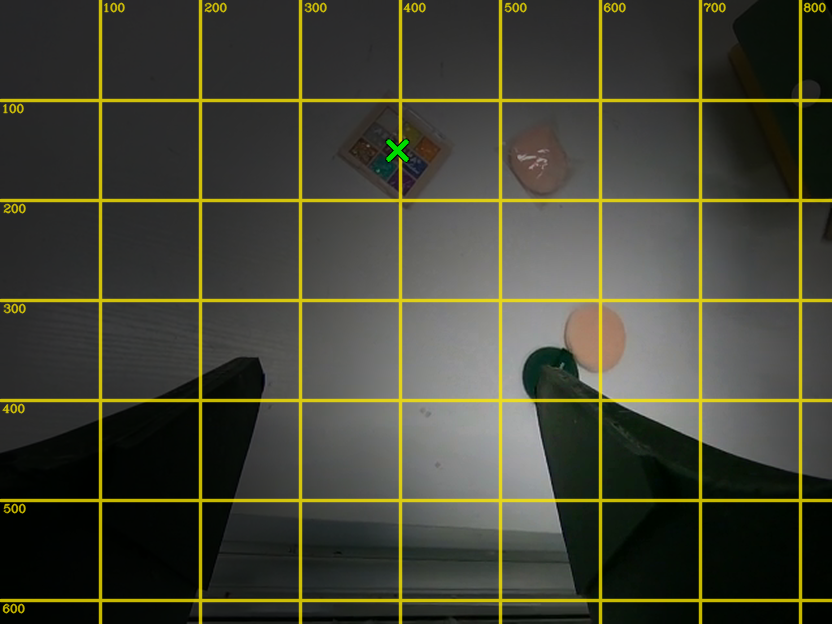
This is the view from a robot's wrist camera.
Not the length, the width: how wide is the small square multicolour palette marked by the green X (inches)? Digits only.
2.8
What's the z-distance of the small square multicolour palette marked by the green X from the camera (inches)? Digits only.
16.4
